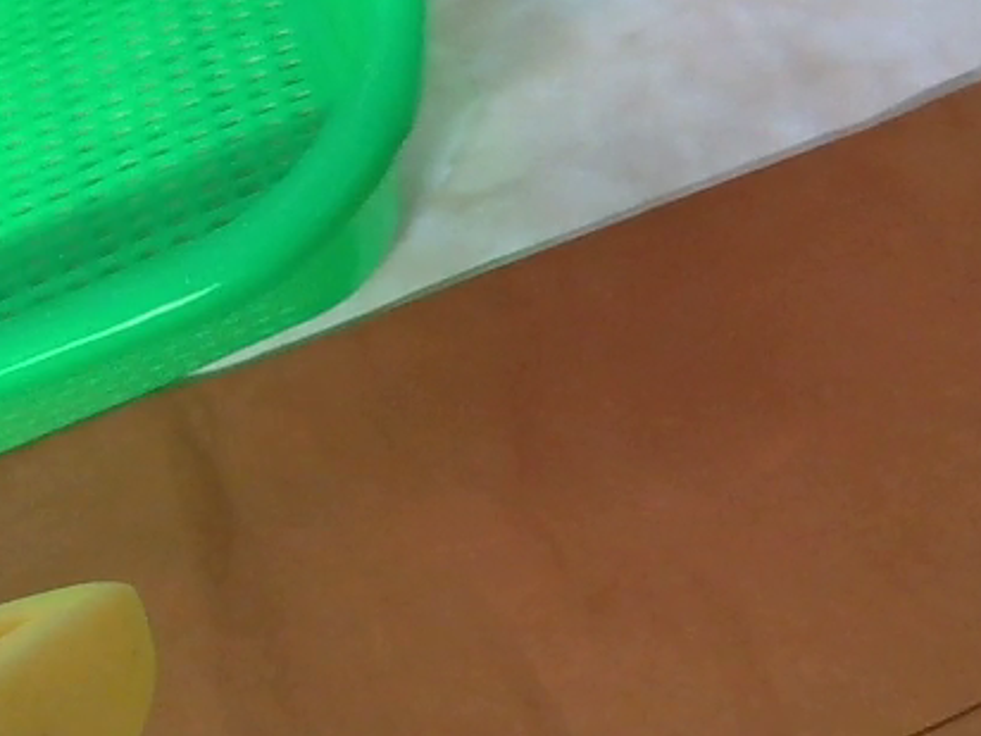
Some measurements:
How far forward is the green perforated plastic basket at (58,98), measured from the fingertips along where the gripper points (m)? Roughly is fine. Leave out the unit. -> 0.24
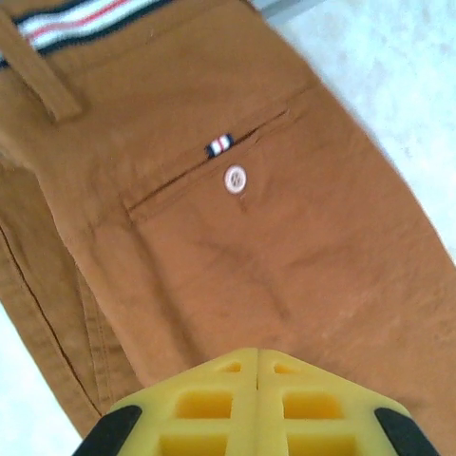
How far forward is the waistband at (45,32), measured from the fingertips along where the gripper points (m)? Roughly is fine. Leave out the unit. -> 0.18
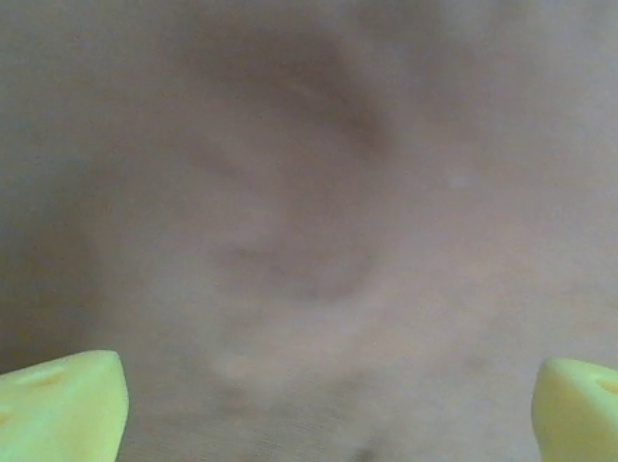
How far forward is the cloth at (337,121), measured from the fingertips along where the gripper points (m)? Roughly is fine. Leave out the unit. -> 0.09
